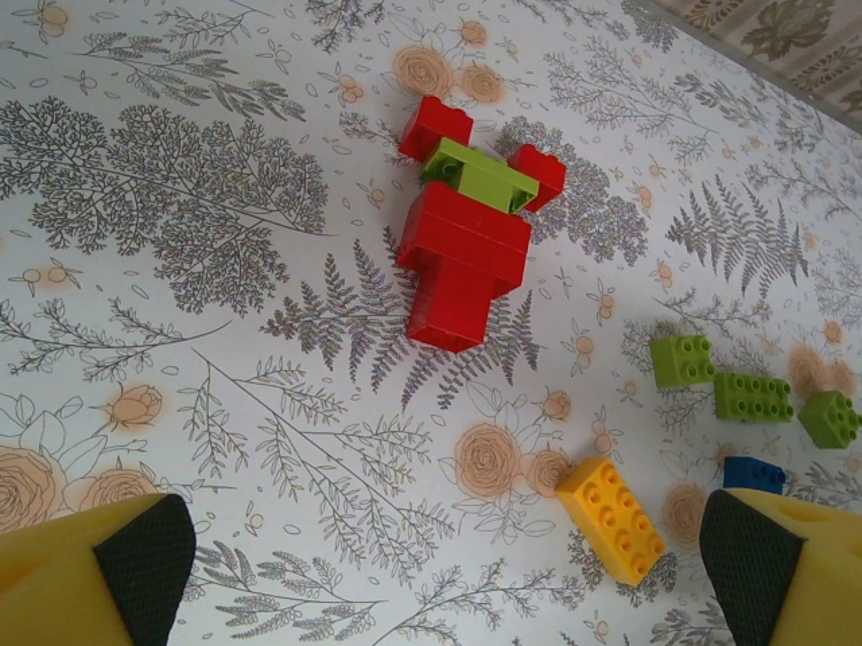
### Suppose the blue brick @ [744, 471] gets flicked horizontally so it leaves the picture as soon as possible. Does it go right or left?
right

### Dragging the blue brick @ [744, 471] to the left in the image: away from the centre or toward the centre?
toward the centre

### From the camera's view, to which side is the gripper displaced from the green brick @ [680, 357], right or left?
left

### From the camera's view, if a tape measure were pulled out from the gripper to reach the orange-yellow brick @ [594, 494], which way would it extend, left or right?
right

